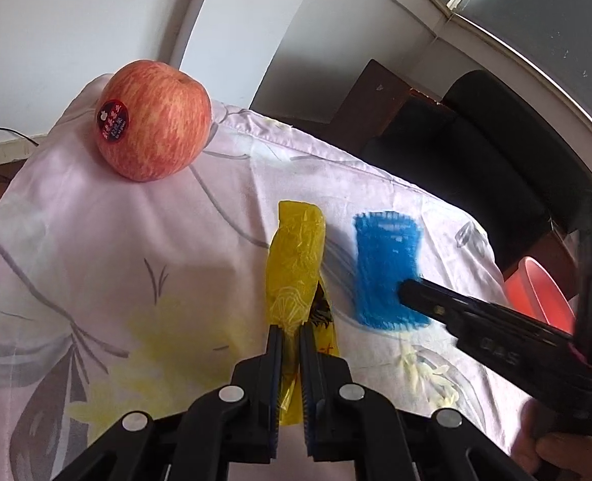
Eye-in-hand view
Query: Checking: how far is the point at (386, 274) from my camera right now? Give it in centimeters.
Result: Approx. 21 cm
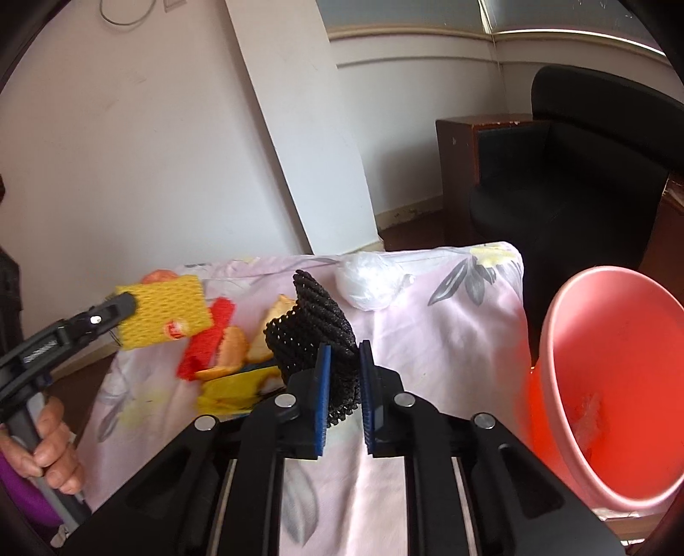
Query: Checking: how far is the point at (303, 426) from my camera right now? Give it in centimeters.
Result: Approx. 7 cm
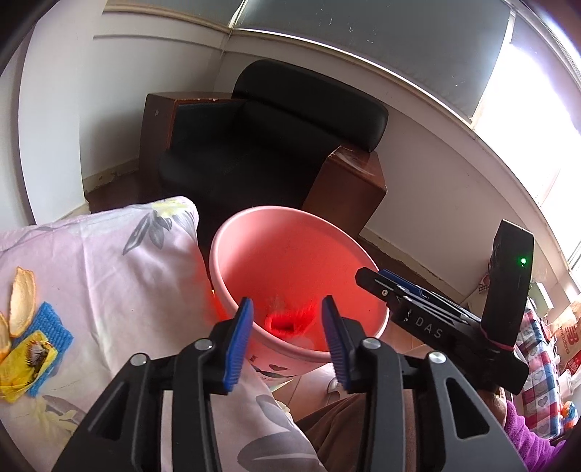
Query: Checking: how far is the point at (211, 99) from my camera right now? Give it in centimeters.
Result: Approx. 72 cm
